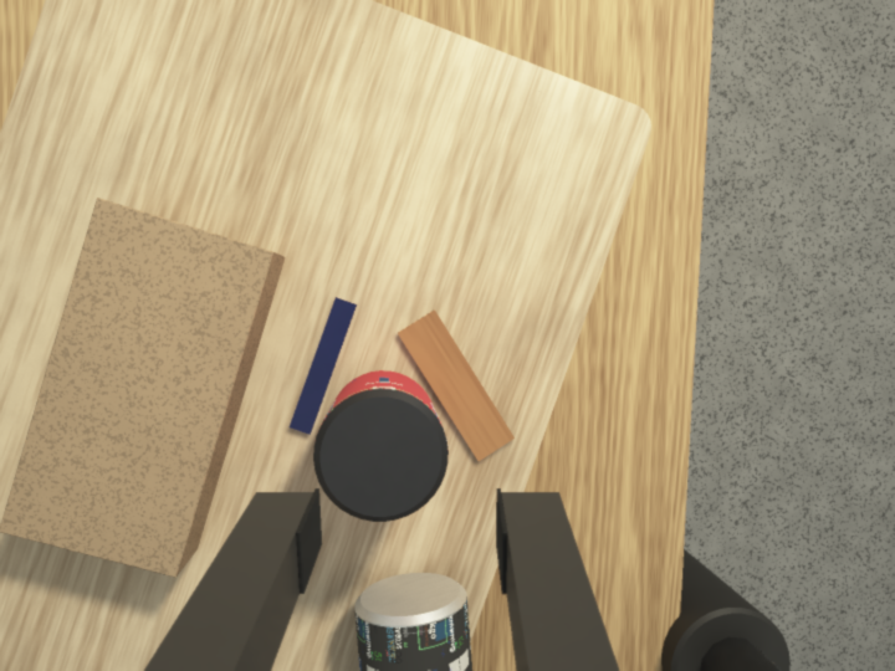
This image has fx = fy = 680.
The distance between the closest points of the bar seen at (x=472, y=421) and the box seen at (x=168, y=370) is 88 mm.
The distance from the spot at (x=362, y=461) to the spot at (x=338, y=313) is 133 mm.
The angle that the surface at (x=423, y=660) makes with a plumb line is 83°.
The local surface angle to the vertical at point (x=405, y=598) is 0°.
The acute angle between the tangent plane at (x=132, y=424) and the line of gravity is 90°.
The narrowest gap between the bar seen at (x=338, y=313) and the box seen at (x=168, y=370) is 36 mm.
